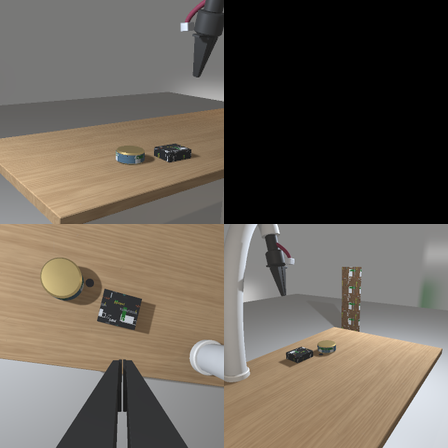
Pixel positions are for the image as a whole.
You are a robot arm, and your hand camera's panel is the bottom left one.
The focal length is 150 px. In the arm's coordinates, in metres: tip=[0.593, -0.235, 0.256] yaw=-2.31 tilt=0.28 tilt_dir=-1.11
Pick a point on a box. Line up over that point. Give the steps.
Box: pixel (119, 309)
Spot straight below the gripper: (111, 342)
Offset right in the picture ~ 0.016 m
Offset up in the picture ~ 0.075 m
Picture right, in the arm's axes = (cos(yaw), sin(yaw)) = (cos(-2.31), sin(-2.31)) = (-0.674, -0.739)
Picture up, in the arm's axes = (-sin(yaw), cos(yaw)) = (0.739, -0.674)
Move = offset right * picture right + offset up * picture up = 0.016 * (-0.674, -0.739) + 0.075 * (0.739, -0.674) = (0.045, -0.062) m
Goal = tip + move = (0.593, -0.235) + (0.045, -0.062) = (0.638, -0.297) m
Distance to move = sqrt(0.045**2 + (-0.062)**2) = 0.077 m
Lined up to begin with (within 0.02 m)? 0.077 >= 0.02, so no
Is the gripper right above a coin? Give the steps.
Coin: pixel (89, 282)
Spot straight below the gripper: (111, 342)
Offset right in the picture ~ -0.051 m
Offset up in the picture ~ 0.139 m
Picture right, in the arm's axes = (cos(yaw), sin(yaw)) = (cos(-2.31), sin(-2.31)) = (-0.674, -0.739)
Picture up, in the arm's axes = (-sin(yaw), cos(yaw)) = (0.739, -0.674)
Move = offset right * picture right + offset up * picture up = -0.051 * (-0.674, -0.739) + 0.139 * (0.739, -0.674) = (0.137, -0.056) m
Goal = tip + move = (0.593, -0.235) + (0.137, -0.056) = (0.730, -0.291) m
Distance to move = sqrt(0.137**2 + (-0.056)**2) = 0.148 m
Lined up (within 0.02 m)? 0.148 >= 0.02, so no
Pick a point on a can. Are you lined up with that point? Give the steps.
Can: pixel (61, 279)
Spot straight below the gripper: (111, 342)
Offset right in the picture ~ -0.105 m
Offset up in the picture ~ 0.134 m
Picture right, in the arm's axes = (cos(yaw), sin(yaw)) = (cos(-2.31), sin(-2.31)) = (-0.674, -0.739)
Picture up, in the arm's axes = (-sin(yaw), cos(yaw)) = (0.739, -0.674)
Move = offset right * picture right + offset up * picture up = -0.105 * (-0.674, -0.739) + 0.134 * (0.739, -0.674) = (0.170, -0.013) m
Goal = tip + move = (0.593, -0.235) + (0.170, -0.013) = (0.763, -0.248) m
Distance to move = sqrt(0.170**2 + (-0.013)**2) = 0.170 m
Lined up (within 0.02 m)? 0.170 >= 0.02, so no
